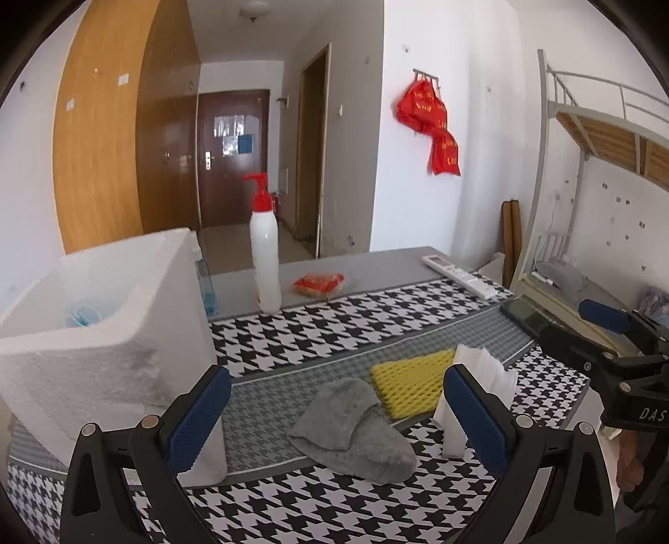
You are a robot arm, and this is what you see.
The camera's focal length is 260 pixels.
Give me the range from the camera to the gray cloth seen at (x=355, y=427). I'd estimate 8.5 inches.
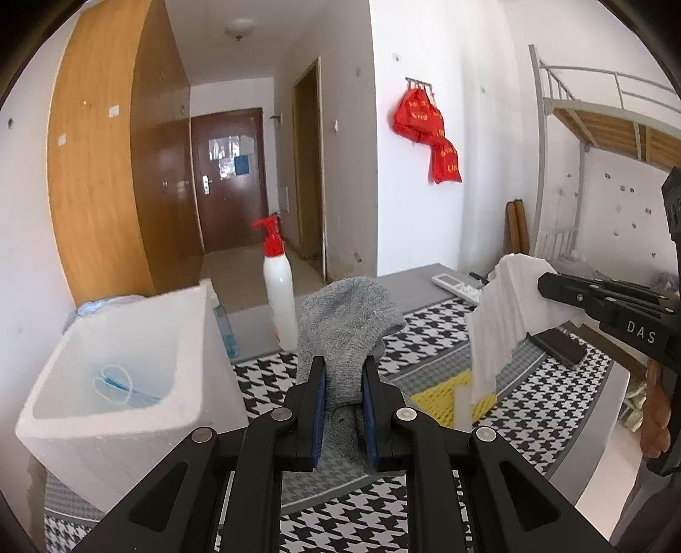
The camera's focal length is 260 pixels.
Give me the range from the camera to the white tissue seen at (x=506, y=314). I'd estimate 6.8 inches.
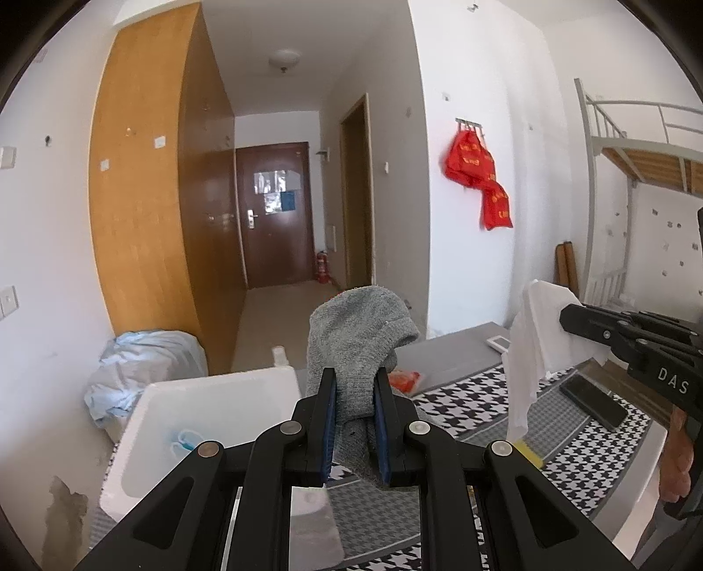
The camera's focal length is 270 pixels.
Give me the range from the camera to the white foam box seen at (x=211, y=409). I'd estimate 9.8 inches.
